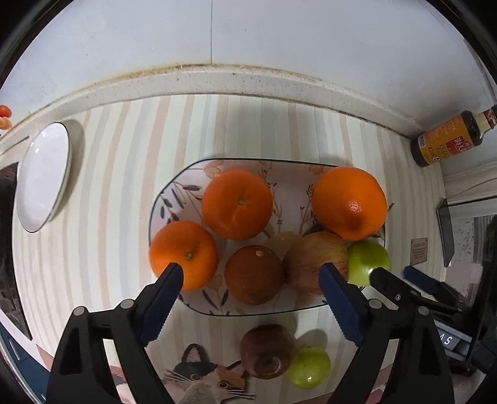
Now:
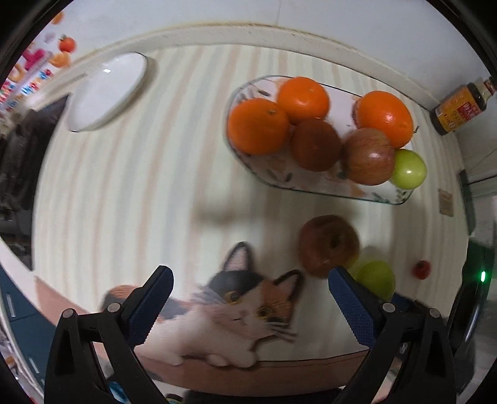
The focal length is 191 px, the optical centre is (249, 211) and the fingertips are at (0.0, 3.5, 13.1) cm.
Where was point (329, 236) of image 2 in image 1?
[264, 358]
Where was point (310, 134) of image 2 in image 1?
[241, 270]
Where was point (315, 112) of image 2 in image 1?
[250, 230]
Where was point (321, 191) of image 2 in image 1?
[260, 311]
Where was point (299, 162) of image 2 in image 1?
[233, 294]
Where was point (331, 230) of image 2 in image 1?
[267, 352]
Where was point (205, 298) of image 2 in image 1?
[175, 377]
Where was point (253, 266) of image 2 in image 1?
[206, 358]
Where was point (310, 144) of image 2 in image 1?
[241, 282]
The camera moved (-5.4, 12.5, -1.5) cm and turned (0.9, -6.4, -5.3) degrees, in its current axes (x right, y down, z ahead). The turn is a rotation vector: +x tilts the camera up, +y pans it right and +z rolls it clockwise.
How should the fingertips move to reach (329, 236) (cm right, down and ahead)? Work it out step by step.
Match in image 1: (264, 358)
Lens distortion: too large to triangulate
Depth by eye ≈ 15.4 cm
Right of the camera ≈ 6.9 cm
Down from the camera ≈ 2.2 cm
From the fingertips = (right, down, depth) - fingertips = (6.9, 2.2, 15.4) - (0.0, 3.5, 13.1) = (6.9, -1.3, 2.3) cm
If I closed now, would that point be between the fingertips? no
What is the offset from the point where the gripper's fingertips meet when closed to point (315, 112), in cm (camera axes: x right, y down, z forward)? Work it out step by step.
Match in image 1: (250, 230)
Lens distortion: too large to triangulate
Depth by eye ≈ 17.4 cm
Right of the camera ≈ 7.0 cm
Down from the camera ≈ -10.4 cm
From the fingertips = (right, down, depth) - fingertips = (7.0, -10.4, 17.4) - (0.0, 3.5, 13.1) = (7.0, -13.9, 4.3) cm
If I closed now, would that point be between the fingertips? no
